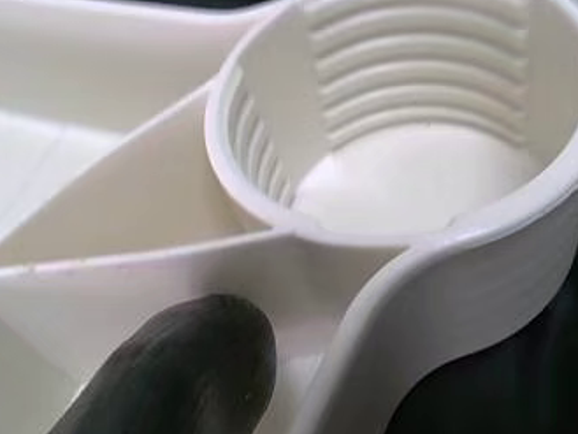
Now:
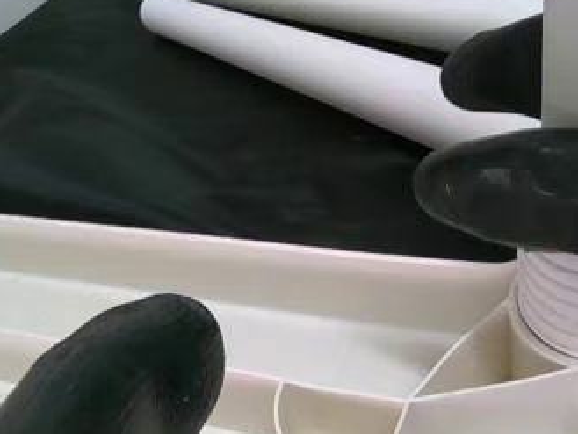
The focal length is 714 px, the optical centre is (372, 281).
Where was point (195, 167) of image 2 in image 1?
out of view
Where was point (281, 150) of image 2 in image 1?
out of view
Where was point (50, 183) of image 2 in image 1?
out of view
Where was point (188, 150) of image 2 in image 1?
out of view
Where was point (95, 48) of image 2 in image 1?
out of view
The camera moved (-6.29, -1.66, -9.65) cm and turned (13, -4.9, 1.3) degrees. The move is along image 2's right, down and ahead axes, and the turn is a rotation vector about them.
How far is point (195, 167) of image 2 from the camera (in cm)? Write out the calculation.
Match in image 1: out of view, so can't triangulate
Depth ≈ 31.2 cm
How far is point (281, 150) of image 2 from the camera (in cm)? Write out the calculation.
Match in image 1: out of view, so can't triangulate
Depth ≈ 31.1 cm
